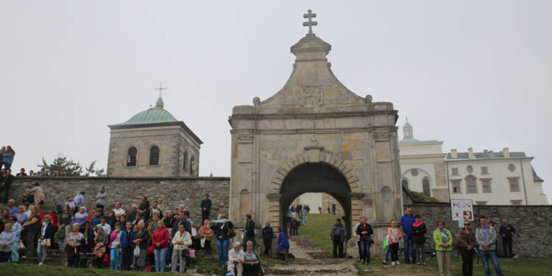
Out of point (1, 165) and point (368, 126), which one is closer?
point (368, 126)

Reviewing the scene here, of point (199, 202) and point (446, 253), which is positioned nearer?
point (446, 253)

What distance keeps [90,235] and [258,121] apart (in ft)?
24.4

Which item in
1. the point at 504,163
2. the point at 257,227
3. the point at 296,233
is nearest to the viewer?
the point at 257,227

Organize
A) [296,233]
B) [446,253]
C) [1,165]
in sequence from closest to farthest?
[446,253], [1,165], [296,233]

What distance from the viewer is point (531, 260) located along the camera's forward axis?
53.7 feet

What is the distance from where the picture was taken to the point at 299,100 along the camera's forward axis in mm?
17266

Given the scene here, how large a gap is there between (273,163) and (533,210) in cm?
1228

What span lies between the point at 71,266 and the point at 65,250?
2.02m

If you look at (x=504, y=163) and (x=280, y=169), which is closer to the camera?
(x=280, y=169)

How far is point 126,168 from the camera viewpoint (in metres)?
37.8

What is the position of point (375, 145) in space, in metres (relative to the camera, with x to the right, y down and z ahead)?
(3.83, 0.28, 16.45)

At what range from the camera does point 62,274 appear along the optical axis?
9.90m

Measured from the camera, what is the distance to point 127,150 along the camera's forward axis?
38.4 metres

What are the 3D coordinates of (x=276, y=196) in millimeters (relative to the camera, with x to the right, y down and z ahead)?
(14, 2211, 16109)

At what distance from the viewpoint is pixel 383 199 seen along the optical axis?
1594cm

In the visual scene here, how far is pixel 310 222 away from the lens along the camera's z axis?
109 ft

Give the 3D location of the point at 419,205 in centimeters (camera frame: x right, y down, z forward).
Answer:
(657, 309, 1958)

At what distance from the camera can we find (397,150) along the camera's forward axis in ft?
54.0

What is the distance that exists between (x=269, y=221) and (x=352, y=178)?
3517mm

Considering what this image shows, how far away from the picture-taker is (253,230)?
14273mm

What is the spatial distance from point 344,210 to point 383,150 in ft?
16.1

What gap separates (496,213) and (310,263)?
10.1m
